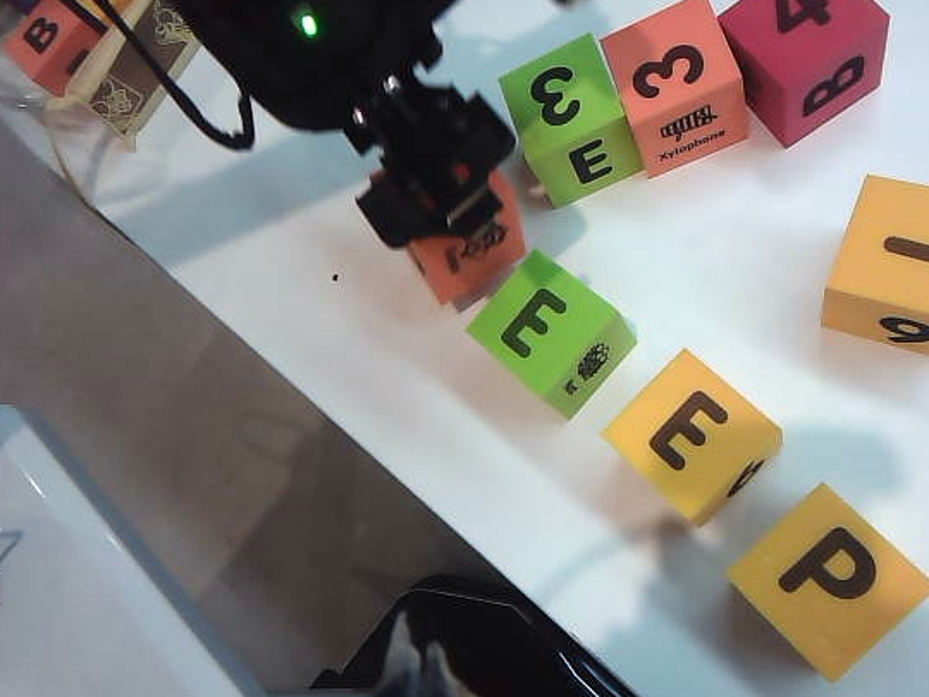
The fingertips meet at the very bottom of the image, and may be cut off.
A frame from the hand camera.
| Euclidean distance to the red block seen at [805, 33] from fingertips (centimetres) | 33 |
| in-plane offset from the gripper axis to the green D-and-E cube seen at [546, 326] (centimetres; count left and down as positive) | (-3, 8) |
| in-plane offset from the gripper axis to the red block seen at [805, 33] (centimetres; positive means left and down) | (-14, -3) |
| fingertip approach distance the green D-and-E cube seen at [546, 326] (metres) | 0.24 |
